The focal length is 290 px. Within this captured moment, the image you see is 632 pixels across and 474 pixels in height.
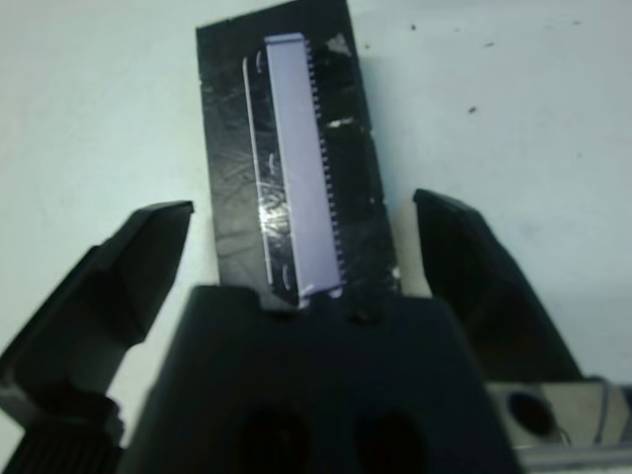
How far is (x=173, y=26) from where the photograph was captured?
4.57 inches

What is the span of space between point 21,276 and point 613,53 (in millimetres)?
235

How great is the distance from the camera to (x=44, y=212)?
0.114m

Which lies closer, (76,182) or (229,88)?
(229,88)

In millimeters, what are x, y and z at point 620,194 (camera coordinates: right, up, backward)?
(104, 15, -91)

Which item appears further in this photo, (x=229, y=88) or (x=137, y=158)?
(x=137, y=158)

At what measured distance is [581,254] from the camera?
0.091 metres

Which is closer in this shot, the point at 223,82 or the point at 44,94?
the point at 223,82

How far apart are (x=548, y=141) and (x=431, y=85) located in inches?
1.68

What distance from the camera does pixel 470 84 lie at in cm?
9.9

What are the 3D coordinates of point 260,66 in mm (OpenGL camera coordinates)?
(-13, 53, -89)

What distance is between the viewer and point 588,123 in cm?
9.4

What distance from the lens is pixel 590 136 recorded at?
0.306ft

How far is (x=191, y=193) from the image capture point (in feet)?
0.359

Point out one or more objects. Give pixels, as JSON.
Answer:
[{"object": "pale bluish strip", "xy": [301, 177]}]

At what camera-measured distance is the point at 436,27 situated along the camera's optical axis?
103 millimetres

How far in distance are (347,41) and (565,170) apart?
8.1 cm

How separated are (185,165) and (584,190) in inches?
5.39
